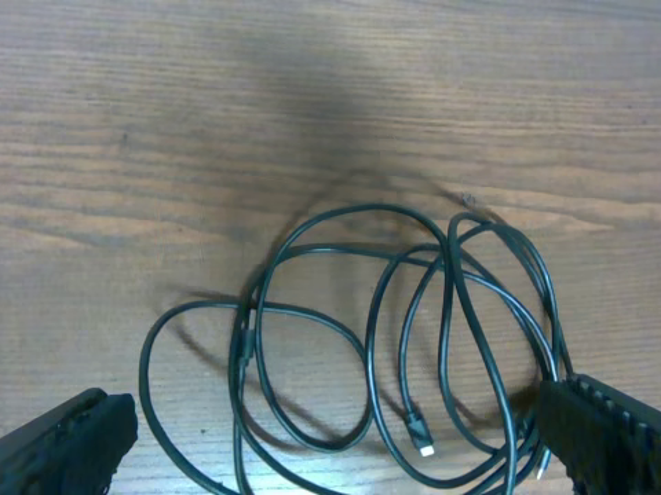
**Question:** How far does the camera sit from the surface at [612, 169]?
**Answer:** Roughly 13.8 inches.

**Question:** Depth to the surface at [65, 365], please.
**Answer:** 10.3 inches, roughly.

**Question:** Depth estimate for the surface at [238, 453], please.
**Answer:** 10.3 inches or so.

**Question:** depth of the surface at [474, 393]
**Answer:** Its depth is about 11.5 inches.

